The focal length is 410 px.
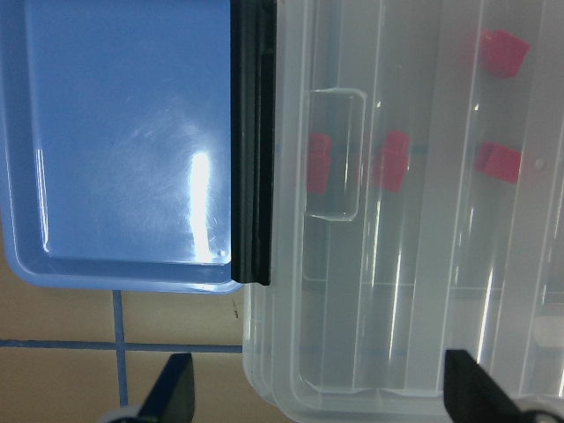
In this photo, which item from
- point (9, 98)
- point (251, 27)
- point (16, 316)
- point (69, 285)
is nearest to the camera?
point (251, 27)

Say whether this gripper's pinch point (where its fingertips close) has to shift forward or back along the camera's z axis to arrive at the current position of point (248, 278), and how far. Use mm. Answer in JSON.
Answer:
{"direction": "forward", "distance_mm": 107}

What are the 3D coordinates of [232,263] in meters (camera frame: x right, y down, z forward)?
(-0.035, 0.033, 0.271)

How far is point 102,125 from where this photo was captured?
16.96 inches

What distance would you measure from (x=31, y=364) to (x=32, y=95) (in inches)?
12.46

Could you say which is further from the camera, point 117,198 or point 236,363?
point 236,363

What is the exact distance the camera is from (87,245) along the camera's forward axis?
459mm

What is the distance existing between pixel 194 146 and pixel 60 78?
0.502ft

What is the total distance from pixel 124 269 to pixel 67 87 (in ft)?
0.66

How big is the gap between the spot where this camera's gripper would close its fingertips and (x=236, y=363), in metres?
0.35

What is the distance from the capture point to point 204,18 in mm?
408

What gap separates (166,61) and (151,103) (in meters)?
0.05

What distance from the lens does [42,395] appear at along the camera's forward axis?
502 mm

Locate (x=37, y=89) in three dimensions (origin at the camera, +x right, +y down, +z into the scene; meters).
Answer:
(-0.257, -0.129, 0.425)

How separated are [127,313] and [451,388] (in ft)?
1.37

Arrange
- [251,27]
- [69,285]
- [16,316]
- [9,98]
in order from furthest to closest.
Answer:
[16,316] > [69,285] > [9,98] > [251,27]

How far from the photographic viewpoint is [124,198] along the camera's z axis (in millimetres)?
447

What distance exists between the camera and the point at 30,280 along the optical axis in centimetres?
44.2

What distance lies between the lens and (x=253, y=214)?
0.859ft

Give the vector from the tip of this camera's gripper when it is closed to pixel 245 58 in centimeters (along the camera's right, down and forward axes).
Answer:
(-3.6, -15.0, 8.3)

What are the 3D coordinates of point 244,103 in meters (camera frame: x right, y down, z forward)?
(-0.024, -0.067, 0.249)

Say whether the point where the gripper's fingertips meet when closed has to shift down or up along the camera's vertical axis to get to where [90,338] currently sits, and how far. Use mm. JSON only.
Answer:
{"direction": "down", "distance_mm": 92}

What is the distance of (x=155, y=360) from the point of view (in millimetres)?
489

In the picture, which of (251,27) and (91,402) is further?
(91,402)

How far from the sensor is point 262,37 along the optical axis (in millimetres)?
241

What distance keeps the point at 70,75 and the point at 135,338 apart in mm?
301

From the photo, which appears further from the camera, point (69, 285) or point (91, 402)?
point (91, 402)
